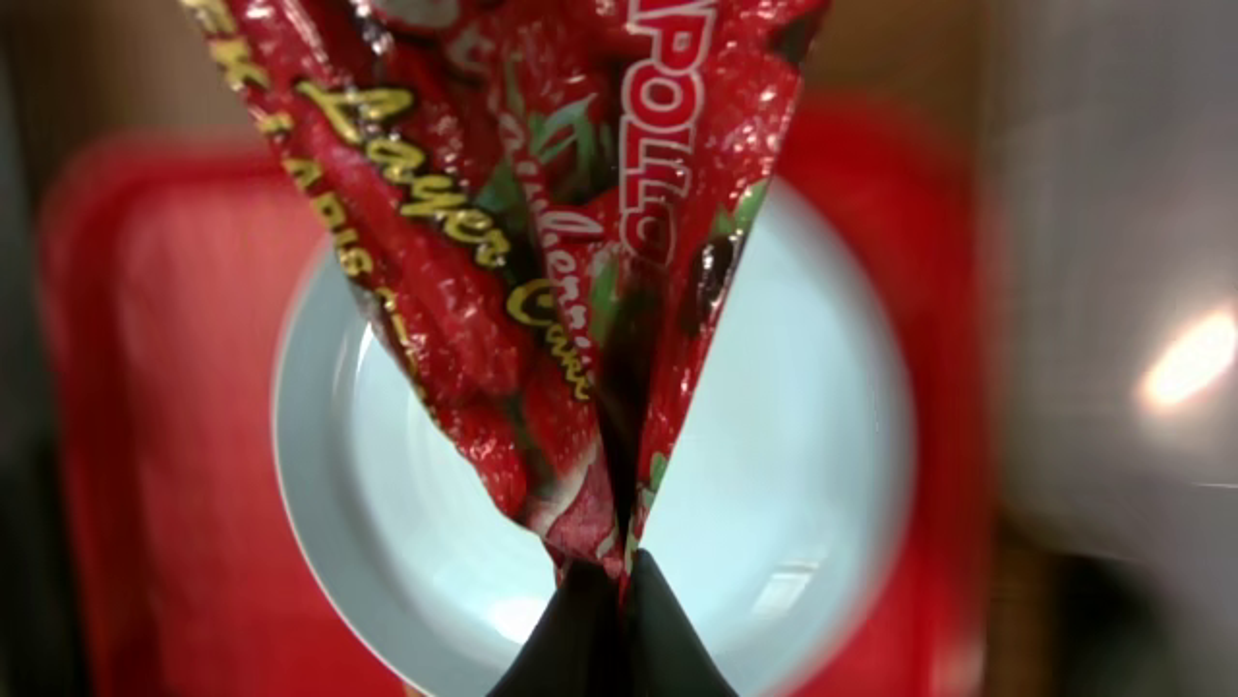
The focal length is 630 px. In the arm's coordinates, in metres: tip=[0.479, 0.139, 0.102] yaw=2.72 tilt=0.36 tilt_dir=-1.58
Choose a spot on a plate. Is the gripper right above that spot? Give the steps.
Plate: at (784, 500)
Going straight down, the gripper lands at: (663, 429)
Error right in the picture ≈ 0.037 m
Error up in the picture ≈ -0.019 m
Picture right, in the arm's axes = (cos(yaw), sin(yaw)) = (cos(2.72), sin(2.72)) = (-0.912, 0.409)
Picture up, in the arm's axes = (-sin(yaw), cos(yaw)) = (-0.409, -0.912)
Move = error right · picture right + error up · picture up = 0.037 · (-0.912, 0.409) + (-0.019) · (-0.409, -0.912) = (-0.026, 0.032) m
New position = tip + move = (0.479, 0.139) + (-0.026, 0.032) = (0.453, 0.171) m
Length of the move = √((-0.026)² + 0.032²) = 0.041 m
Lined up (within 0.02 m)? 0.041 ≥ 0.02, so no
